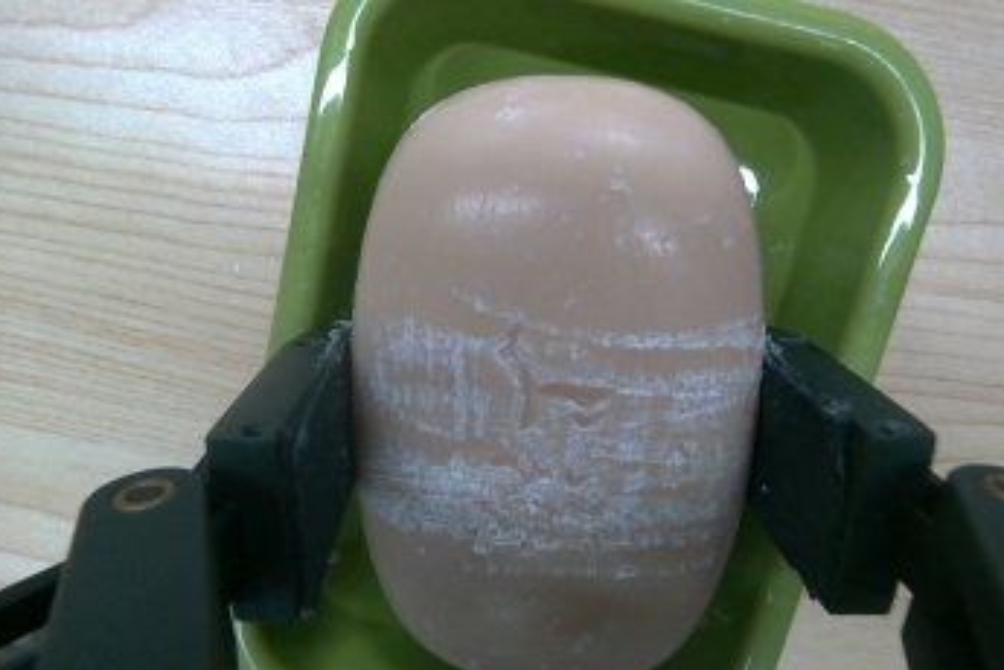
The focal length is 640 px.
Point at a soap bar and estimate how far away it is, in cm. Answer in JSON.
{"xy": [560, 307], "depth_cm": 7.0}
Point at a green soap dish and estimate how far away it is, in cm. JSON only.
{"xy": [807, 85], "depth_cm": 10.0}
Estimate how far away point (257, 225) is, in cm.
13.0
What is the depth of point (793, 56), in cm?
9.4
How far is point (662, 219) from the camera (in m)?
0.07
